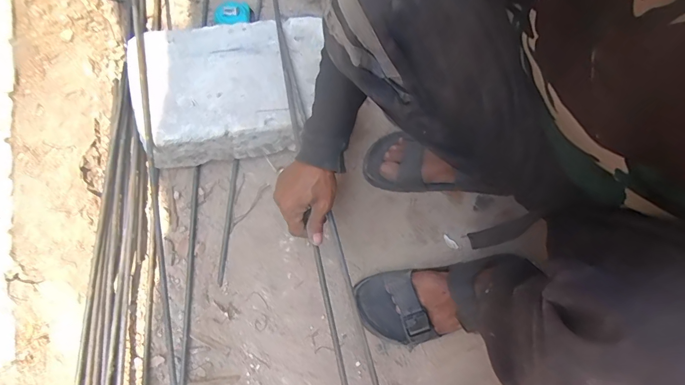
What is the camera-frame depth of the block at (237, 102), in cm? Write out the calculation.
Opposite edges: (129, 89), (314, 89)
Actual span across the view ≈ 30.2 cm
Span in the image = 314 - 129 = 185 px
Focal length ≈ 380 px
Depth = focal length · actual span / span in the image = 380 · 30.2 / 185 = 62.0 cm
